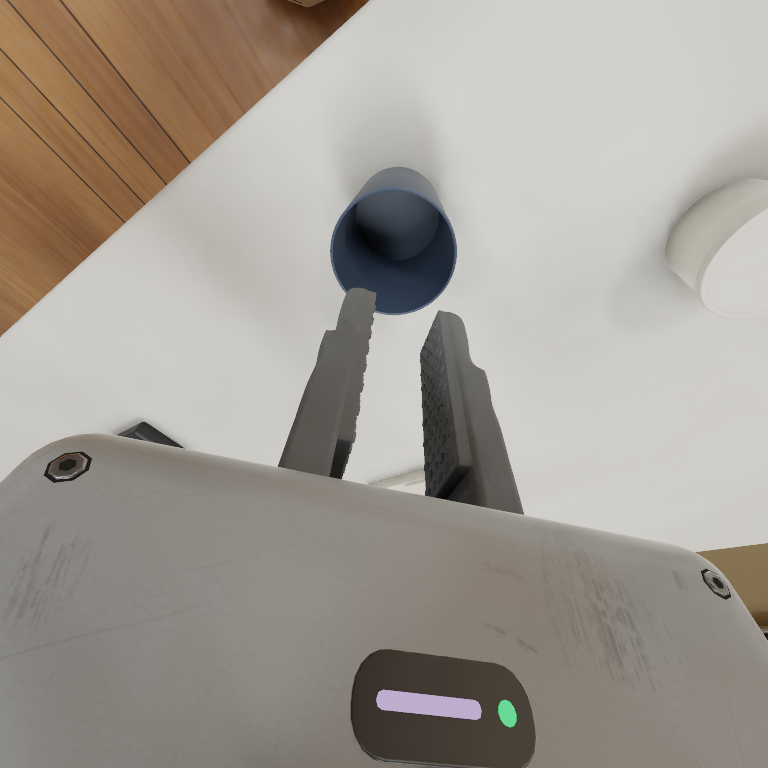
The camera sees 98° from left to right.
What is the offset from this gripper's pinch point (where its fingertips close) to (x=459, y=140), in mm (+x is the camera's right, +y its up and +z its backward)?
(63, 192, -163)

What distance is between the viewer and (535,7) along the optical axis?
25.0 centimetres

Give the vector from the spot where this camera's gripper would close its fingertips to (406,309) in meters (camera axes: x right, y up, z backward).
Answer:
(0.013, 0.033, -0.153)

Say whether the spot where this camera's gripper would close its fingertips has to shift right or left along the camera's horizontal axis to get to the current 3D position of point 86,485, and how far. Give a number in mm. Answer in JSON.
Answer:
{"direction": "left", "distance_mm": 42}

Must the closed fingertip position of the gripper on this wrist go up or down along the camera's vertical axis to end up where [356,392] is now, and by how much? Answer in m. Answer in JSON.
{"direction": "down", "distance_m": 0.035}

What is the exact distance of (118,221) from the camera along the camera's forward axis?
4.171 feet

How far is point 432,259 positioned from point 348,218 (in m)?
0.089

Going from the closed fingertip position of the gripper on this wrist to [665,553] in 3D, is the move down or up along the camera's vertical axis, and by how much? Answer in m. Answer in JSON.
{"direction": "down", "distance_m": 0.061}

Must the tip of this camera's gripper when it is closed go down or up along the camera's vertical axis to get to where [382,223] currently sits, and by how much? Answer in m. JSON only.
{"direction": "up", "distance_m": 0.136}

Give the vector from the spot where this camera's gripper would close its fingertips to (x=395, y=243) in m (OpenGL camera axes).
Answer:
(0.006, 0.120, -0.219)

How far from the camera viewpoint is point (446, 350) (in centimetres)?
10.6

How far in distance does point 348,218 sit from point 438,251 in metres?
0.090

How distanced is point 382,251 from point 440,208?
141 mm

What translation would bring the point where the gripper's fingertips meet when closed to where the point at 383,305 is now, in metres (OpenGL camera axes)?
(-0.008, 0.039, -0.160)

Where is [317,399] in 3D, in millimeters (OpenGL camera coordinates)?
(-15, -4, -75)

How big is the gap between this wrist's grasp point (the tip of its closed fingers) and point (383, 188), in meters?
0.135

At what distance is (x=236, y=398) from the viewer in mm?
552

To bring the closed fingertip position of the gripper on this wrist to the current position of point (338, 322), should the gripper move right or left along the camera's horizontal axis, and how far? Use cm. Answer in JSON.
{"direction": "left", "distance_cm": 2.2}

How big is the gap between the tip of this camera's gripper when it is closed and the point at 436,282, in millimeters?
166

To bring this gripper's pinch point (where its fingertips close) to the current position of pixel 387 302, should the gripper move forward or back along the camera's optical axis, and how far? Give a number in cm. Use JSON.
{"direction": "forward", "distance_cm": 16.4}
